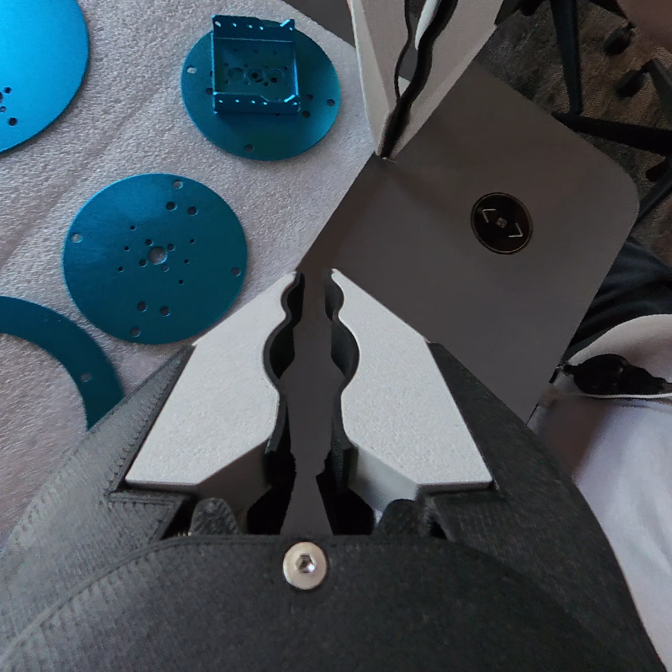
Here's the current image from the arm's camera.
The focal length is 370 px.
So how far away from us is point (77, 32) in this picture? A rough figure will do.
Close to 16cm.

So how far away from us is point (53, 498) in this picture? A rough figure will do.
Close to 6cm.

So how far away from us is point (310, 136) in this picture? A rough figure will do.
Close to 18cm.

So how far away from us is point (598, 479) in this picture? A rough figure will do.
Close to 22cm.

So how far away from us is point (437, 46) in this picture? A rough figure will do.
Close to 15cm.

So how far away from us is point (155, 465) in this picture? A rough figure will do.
Close to 7cm.

the depth at point (597, 495)? A rough figure will do.
It's about 21cm away.

